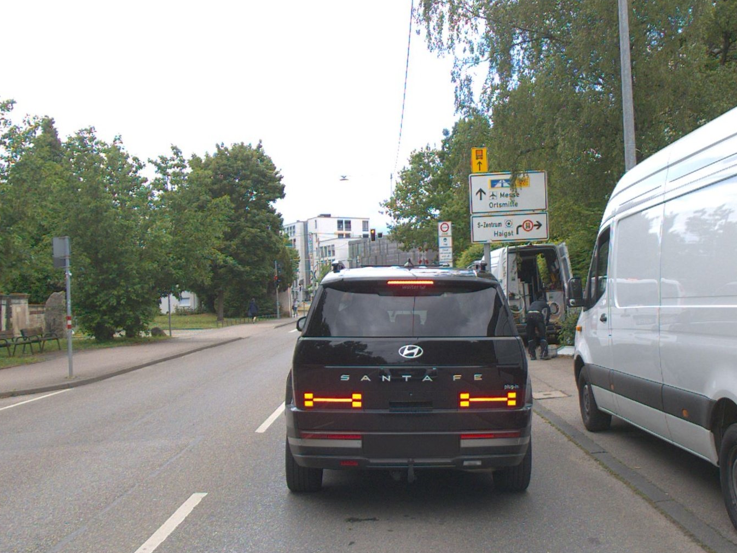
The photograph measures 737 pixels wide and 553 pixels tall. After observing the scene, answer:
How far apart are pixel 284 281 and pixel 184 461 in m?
65.2

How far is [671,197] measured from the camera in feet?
22.1

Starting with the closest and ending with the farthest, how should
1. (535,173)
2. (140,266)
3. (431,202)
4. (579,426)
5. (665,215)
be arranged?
1. (665,215)
2. (579,426)
3. (535,173)
4. (140,266)
5. (431,202)

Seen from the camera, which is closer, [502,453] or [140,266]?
[502,453]

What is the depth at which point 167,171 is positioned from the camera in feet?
117

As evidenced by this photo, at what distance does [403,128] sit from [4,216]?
11142mm

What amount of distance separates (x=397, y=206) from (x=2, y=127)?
4152cm

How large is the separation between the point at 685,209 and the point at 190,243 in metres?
31.4

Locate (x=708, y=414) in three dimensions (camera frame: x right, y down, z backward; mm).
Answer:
(2247, 868, -5725)

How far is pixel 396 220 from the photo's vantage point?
67.6 meters

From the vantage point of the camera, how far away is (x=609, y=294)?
8685 mm

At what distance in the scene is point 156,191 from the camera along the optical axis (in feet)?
107

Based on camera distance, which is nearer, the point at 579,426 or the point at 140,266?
the point at 579,426

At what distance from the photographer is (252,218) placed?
5867cm

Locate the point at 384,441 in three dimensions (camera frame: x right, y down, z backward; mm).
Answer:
(110, 1096, -6137)

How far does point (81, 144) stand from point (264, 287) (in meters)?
40.6

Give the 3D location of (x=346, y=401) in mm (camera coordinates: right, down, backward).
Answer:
(-154, 820, -6102)

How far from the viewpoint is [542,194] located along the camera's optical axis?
74.4 feet

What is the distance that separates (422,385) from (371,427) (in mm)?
446

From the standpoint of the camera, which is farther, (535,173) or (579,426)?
(535,173)

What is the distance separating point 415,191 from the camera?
204ft

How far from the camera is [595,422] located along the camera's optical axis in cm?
940

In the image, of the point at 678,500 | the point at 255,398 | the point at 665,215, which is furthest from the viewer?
the point at 255,398
